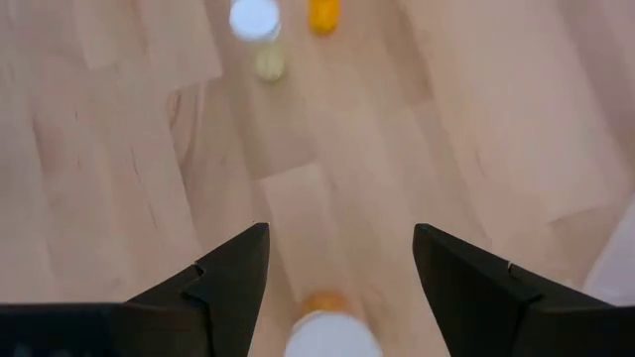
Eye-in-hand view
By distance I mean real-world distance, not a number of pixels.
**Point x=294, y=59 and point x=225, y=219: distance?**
Taking depth into account, point x=294, y=59 and point x=225, y=219 are 12.4 centimeters apart.

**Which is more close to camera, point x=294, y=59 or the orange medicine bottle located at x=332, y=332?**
Between point x=294, y=59 and the orange medicine bottle located at x=332, y=332, the one that comes first in depth is the orange medicine bottle located at x=332, y=332.

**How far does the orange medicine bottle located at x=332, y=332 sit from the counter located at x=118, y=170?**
The vector from the counter located at x=118, y=170 to the orange medicine bottle located at x=332, y=332 has a length of 18.0 centimeters.

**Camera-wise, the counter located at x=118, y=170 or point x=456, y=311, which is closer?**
In the comparison between the counter located at x=118, y=170 and point x=456, y=311, the closer to the camera is point x=456, y=311.

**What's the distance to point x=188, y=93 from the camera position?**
Along the camera's viewing axis, point x=188, y=93 is 23.1 centimeters out.

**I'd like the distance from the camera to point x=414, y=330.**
Seen from the camera, point x=414, y=330 lies at a depth of 21.1 centimeters.

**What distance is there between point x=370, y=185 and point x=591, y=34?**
The real-world distance between point x=370, y=185 and point x=591, y=34 is approximately 19.8 centimeters.

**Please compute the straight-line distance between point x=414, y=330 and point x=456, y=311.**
A straight line from point x=414, y=330 to point x=456, y=311 would be 14.9 centimeters long.

